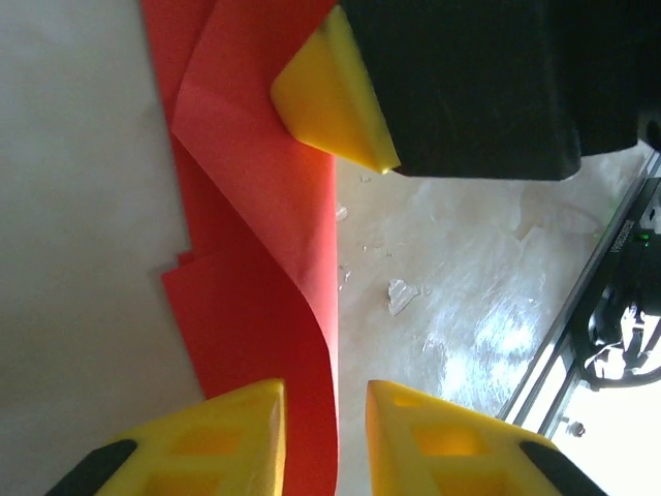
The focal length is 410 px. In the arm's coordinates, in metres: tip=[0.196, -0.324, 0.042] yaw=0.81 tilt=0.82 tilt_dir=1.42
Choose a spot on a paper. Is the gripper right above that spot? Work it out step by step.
Paper: pixel (259, 227)
Where the gripper would land: (267, 372)
Offset right in the image: about -0.003 m
Offset up in the image: about 0.040 m
Image right, in the arm's axes = (cos(yaw), sin(yaw)) = (cos(0.81), sin(0.81)) = (0.689, 0.724)
Image up, in the arm's axes = (-sin(yaw), cos(yaw)) = (-0.724, 0.689)
Move = offset right * image right + offset up * image up = -0.003 * (0.689, 0.724) + 0.040 * (-0.724, 0.689) = (-0.031, 0.025) m
Goal = tip + move = (0.196, -0.324) + (-0.031, 0.025) = (0.165, -0.299) m
Distance to move = sqrt((-0.031)^2 + 0.025^2) = 0.040 m
Lined up (within 0.02 m)? 0.040 >= 0.02, so no
